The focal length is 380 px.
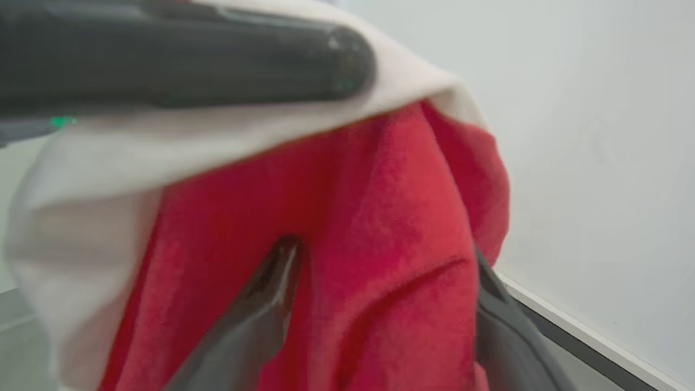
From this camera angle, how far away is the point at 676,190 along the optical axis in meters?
0.444

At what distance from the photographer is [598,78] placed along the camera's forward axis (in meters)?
0.493

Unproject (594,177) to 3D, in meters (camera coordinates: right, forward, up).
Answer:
(0.371, 0.532, 0.029)

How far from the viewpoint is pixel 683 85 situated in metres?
0.413

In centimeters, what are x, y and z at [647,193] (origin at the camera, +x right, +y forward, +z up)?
(41.3, 47.5, 0.5)

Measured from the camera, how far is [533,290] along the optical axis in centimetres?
68.1

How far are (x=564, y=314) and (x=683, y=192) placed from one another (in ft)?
0.982

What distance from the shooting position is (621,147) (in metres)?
0.490

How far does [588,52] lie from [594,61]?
1.5 centimetres

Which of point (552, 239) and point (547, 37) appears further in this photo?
point (552, 239)

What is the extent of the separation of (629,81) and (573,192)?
177 mm

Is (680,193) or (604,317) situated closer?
(680,193)

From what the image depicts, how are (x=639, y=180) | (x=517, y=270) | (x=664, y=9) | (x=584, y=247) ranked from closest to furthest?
(x=664, y=9) < (x=639, y=180) < (x=584, y=247) < (x=517, y=270)

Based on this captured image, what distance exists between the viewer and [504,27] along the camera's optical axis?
1.940ft

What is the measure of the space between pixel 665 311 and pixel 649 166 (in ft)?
0.725

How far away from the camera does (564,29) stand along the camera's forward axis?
51.4 centimetres

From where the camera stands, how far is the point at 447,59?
702 millimetres

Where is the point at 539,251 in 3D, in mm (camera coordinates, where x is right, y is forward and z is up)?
(348, 646, -101)

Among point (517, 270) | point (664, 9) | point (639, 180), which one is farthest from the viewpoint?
point (517, 270)

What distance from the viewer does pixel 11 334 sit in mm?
608

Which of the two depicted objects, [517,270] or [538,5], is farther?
[517,270]

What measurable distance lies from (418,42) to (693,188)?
52.8 cm

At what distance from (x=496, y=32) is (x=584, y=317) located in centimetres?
51.0
